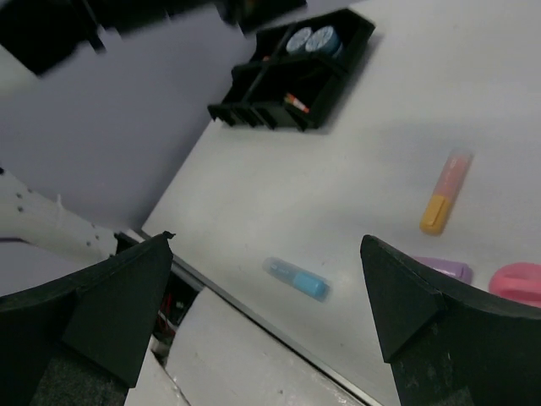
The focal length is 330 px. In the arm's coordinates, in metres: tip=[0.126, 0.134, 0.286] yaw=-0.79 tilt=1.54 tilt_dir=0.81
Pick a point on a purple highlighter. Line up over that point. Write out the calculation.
Purple highlighter: pixel (459, 271)
Spot straight below the gripper: (441, 358)
Offset right in the image ~ 0.043 m
Offset up in the image ~ 0.077 m
Image right, in the arm's axes = (cos(yaw), sin(yaw)) = (cos(-0.79), sin(-0.79)) = (0.704, -0.710)
Image up, in the arm's axes = (-sin(yaw), cos(yaw)) = (0.710, 0.704)
Move = offset right * image right + offset up * image up = 0.043 * (0.704, -0.710) + 0.077 * (0.710, 0.704) = (0.085, 0.024) m
New position = tip + move = (0.126, 0.134) + (0.085, 0.024) = (0.211, 0.158) m
Length of the move = sqrt(0.085**2 + 0.024**2) = 0.088 m
Lined up already (within 0.02 m)? 0.088 >= 0.02, so no
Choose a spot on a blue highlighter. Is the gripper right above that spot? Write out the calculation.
Blue highlighter: pixel (313, 285)
Spot straight below the gripper: (441, 358)
Offset right in the image ~ -0.130 m
Offset up in the image ~ 0.103 m
Image right, in the arm's axes = (cos(yaw), sin(yaw)) = (cos(-0.79), sin(-0.79)) = (0.704, -0.710)
Image up, in the arm's axes = (-sin(yaw), cos(yaw)) = (0.710, 0.704)
Move = offset right * image right + offset up * image up = -0.130 * (0.704, -0.710) + 0.103 * (0.710, 0.704) = (-0.018, 0.165) m
New position = tip + move = (0.126, 0.134) + (-0.018, 0.165) = (0.108, 0.299) m
Length of the move = sqrt((-0.018)**2 + 0.165**2) = 0.166 m
Lined up (within 0.02 m)? 0.166 >= 0.02, so no
